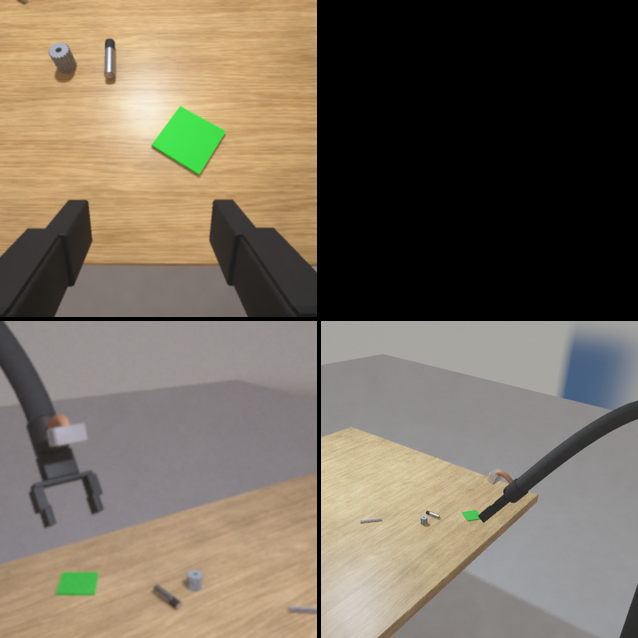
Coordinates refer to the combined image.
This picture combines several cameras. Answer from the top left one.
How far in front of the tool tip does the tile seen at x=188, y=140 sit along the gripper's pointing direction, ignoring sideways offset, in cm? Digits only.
8.0
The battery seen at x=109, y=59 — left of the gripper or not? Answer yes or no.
yes
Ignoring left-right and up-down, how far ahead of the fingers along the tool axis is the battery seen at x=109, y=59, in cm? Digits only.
12.6
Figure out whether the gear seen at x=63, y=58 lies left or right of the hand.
left
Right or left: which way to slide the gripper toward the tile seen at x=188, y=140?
right
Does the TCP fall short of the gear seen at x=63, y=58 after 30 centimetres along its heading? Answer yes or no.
no
